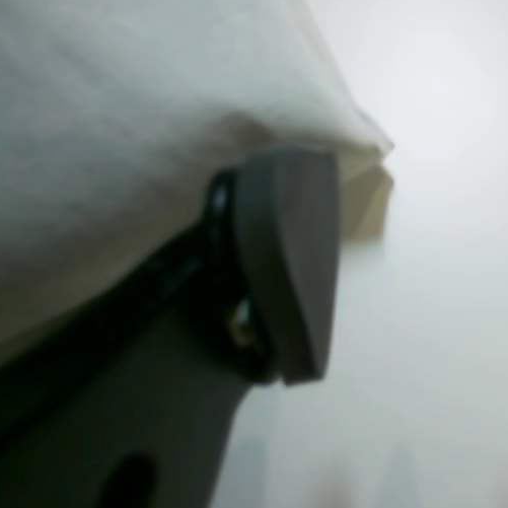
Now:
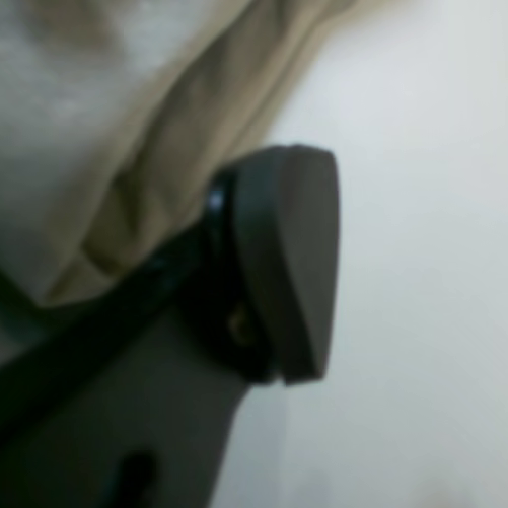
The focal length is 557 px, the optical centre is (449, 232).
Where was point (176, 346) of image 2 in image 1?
on the gripper
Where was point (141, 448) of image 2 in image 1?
on the gripper
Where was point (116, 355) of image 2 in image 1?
on the gripper
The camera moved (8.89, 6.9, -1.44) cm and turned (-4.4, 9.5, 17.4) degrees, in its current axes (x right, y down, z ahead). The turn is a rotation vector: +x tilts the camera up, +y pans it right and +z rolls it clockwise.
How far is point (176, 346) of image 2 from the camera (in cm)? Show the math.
Same point in image 1: it moves with the camera, so can't triangulate
Estimated depth ≈ 7.5 cm
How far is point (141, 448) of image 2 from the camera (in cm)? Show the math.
Same point in image 1: it moves with the camera, so can't triangulate
Estimated depth ≈ 6.8 cm
